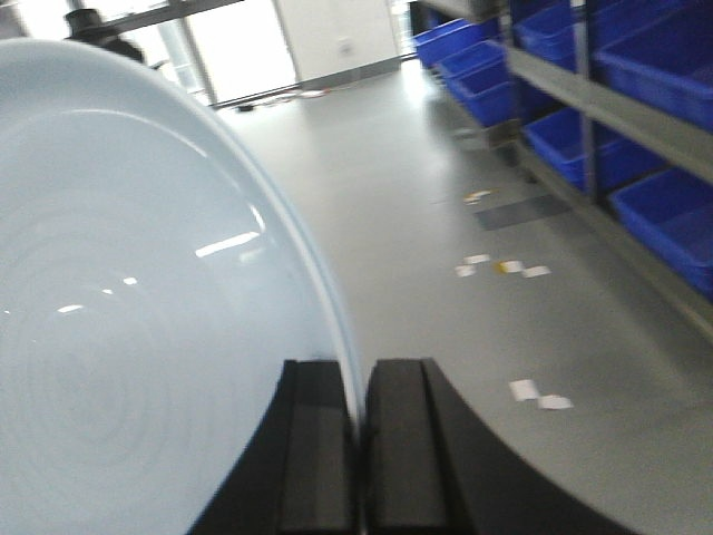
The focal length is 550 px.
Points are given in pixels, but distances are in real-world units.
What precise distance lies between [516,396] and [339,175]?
1788mm

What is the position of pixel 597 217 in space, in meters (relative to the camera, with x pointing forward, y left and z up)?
(1.690, -0.733, 0.094)

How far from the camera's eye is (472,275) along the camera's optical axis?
73.47 inches

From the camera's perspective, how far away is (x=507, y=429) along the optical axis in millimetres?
1310

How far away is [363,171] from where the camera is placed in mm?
2912

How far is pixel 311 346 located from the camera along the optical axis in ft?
0.487

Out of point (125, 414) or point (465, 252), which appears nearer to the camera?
point (125, 414)

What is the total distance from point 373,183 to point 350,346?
2.647 meters

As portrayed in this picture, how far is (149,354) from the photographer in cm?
17.4

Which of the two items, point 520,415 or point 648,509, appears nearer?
point 648,509

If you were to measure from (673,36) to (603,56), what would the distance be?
17.6cm

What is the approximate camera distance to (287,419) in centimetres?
9.7

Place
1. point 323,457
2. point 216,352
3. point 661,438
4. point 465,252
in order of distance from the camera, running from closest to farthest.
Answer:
point 323,457 < point 216,352 < point 661,438 < point 465,252

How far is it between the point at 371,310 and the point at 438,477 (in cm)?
176.3

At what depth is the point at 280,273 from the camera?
0.515 ft

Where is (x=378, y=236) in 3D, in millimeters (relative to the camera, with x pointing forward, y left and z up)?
(2258, -95, 50)

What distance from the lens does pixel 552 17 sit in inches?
73.18

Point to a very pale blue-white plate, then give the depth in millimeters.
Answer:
(135, 280), 178 millimeters
